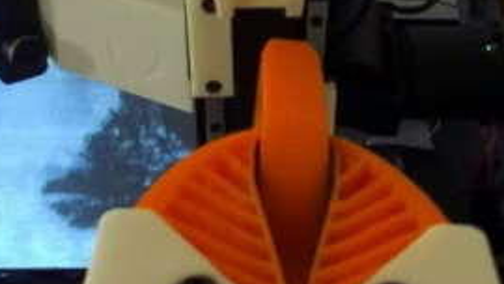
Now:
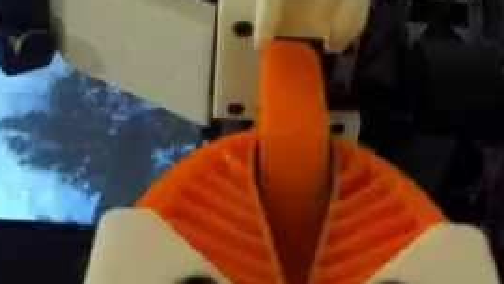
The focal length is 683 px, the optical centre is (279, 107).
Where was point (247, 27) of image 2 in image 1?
[211, 1]
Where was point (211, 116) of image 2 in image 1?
[193, 98]
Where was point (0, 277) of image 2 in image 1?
out of view
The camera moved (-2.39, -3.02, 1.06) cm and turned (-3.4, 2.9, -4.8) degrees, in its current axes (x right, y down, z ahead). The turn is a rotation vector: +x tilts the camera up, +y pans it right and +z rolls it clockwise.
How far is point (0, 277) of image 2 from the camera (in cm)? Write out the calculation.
Same point in image 1: out of view, so can't triangulate
Depth: about 167.9 cm
